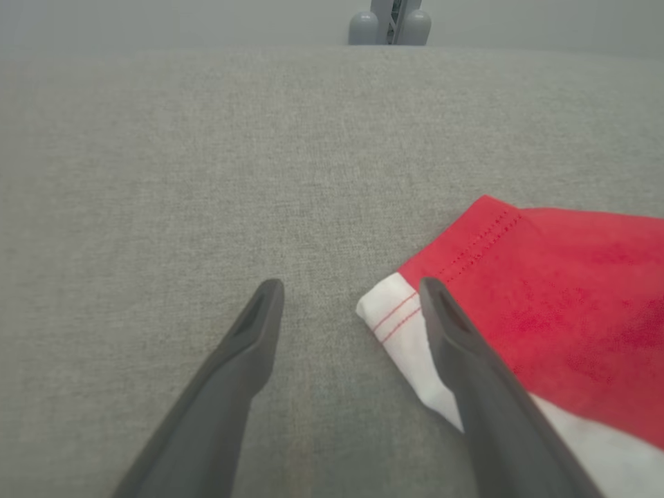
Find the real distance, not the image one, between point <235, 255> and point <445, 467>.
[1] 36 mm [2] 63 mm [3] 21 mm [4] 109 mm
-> [4] 109 mm
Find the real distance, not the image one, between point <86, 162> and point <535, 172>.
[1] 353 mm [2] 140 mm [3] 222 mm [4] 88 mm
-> [3] 222 mm
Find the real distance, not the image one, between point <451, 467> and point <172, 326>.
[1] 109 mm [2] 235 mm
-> [1] 109 mm
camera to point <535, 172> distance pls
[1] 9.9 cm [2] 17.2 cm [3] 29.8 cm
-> [2] 17.2 cm
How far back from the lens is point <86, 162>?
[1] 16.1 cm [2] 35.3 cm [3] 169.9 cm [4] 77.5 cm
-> [1] 16.1 cm
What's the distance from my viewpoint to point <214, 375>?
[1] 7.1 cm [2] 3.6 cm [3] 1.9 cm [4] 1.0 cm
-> [1] 7.1 cm
